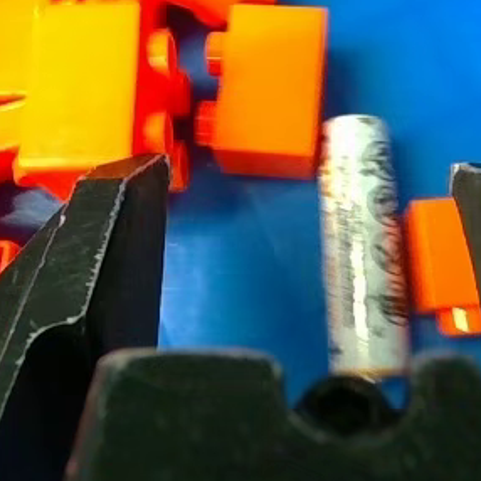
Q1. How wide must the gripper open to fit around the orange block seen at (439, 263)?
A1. 1.1 centimetres

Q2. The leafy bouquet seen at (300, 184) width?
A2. not in the image

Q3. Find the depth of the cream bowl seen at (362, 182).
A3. cream bowl not found

